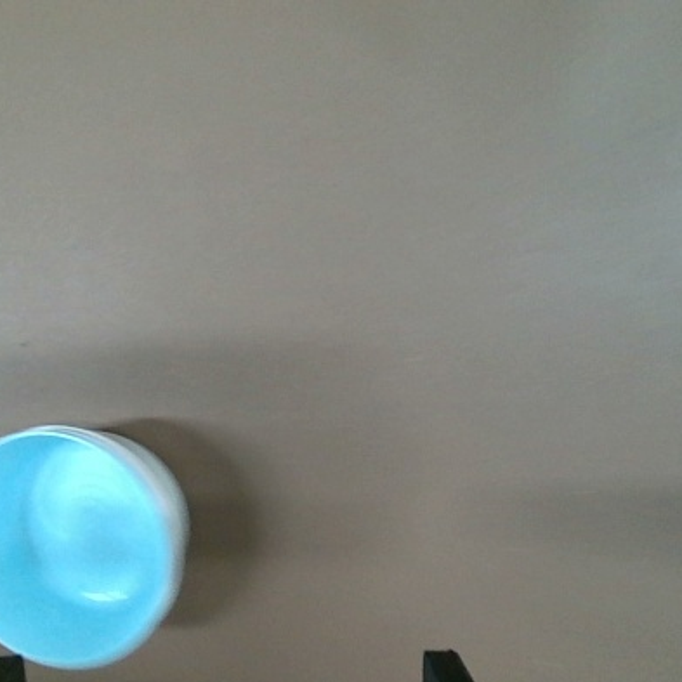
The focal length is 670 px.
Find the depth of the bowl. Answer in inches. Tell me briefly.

The distance between the lens and the bowl is 14.5 in.

